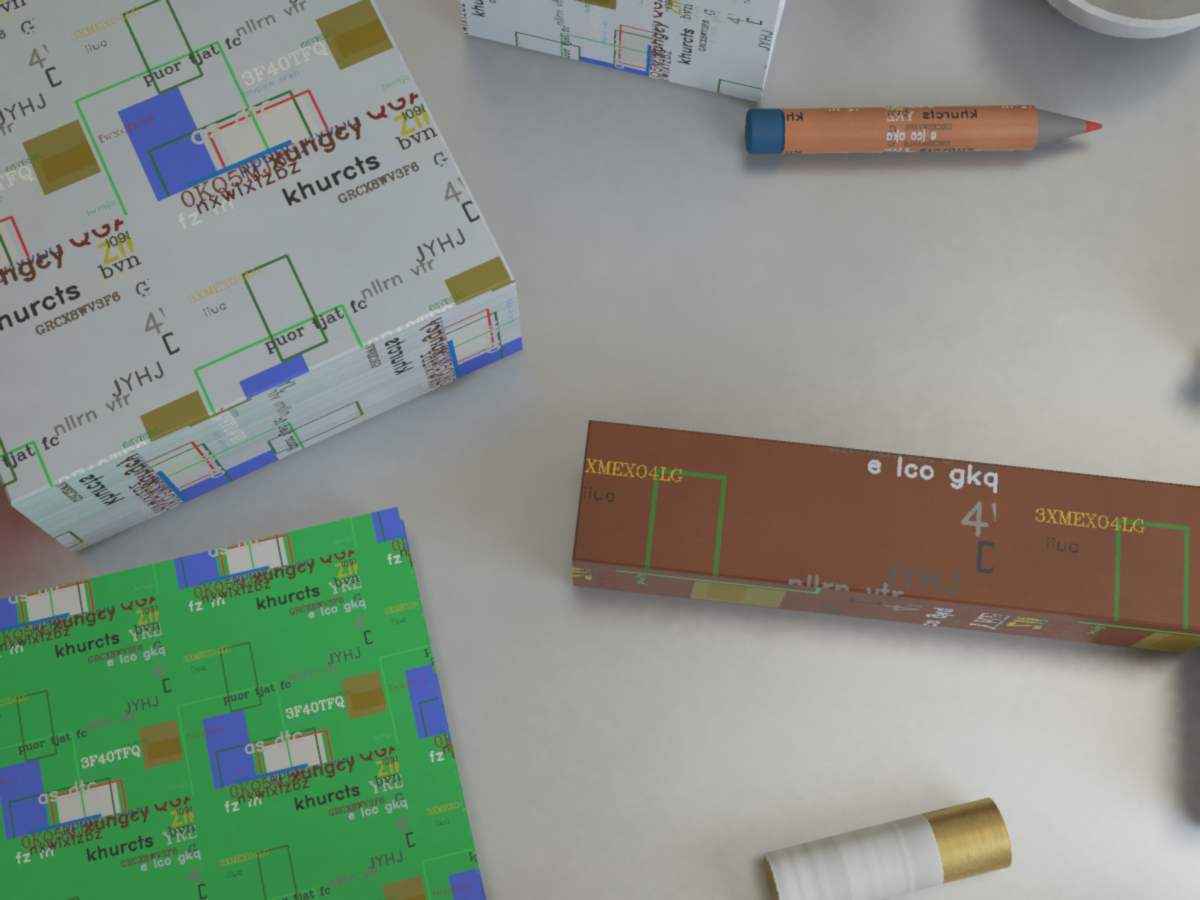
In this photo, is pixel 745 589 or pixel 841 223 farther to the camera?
pixel 841 223

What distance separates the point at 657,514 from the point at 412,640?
0.084 metres

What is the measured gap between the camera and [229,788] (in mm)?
497

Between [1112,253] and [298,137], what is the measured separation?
27.0cm

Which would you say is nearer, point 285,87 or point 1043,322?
point 285,87

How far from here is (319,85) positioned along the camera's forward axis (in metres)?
0.513

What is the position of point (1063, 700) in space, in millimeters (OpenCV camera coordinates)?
(144, 78, 524)

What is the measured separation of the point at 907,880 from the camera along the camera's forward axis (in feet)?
1.609

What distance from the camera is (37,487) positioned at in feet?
1.565

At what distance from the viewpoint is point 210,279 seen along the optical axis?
1.624 feet

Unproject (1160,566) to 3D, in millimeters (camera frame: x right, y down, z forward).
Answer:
(165, 34, 497)

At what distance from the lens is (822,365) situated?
55.4cm

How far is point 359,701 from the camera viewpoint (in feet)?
1.656

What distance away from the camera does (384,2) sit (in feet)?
1.940

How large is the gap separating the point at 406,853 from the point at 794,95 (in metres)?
0.284

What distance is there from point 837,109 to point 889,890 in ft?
0.831
